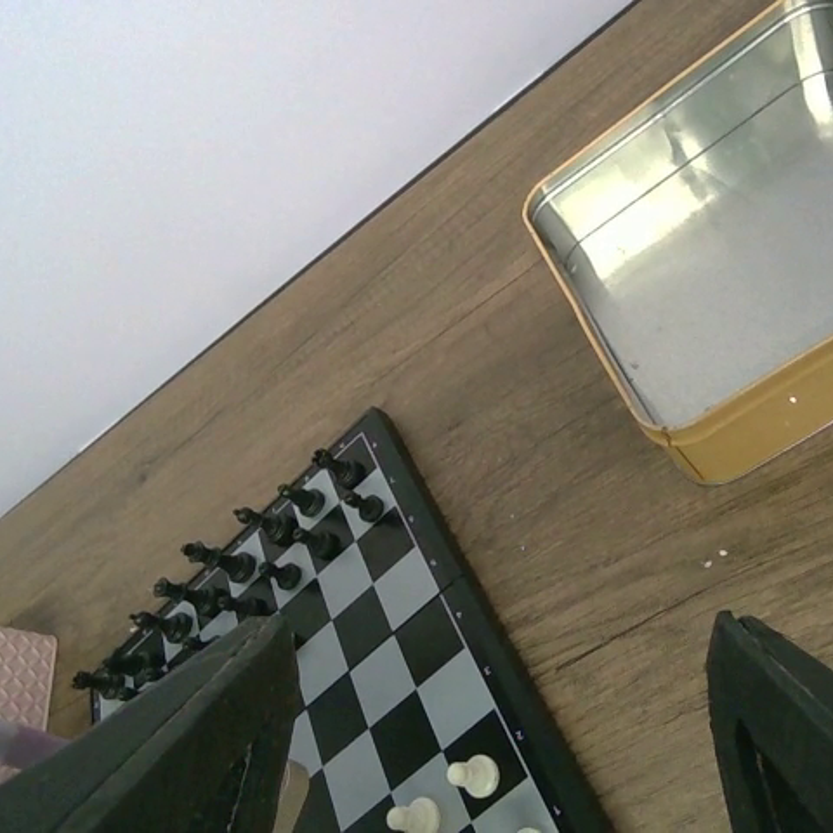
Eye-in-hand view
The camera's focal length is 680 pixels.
how should u move the fingers to reach the board at 417,686 (side, height, depth)
Give it in metres. Format: JSON Count left and down and forward as positive.
=> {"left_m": 0.038, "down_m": 0.179, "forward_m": 0.163}
The white pawn at 479,776 vs the yellow-sided metal tray at 814,216, closer to tool tip? Format: JSON
=> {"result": "white pawn"}
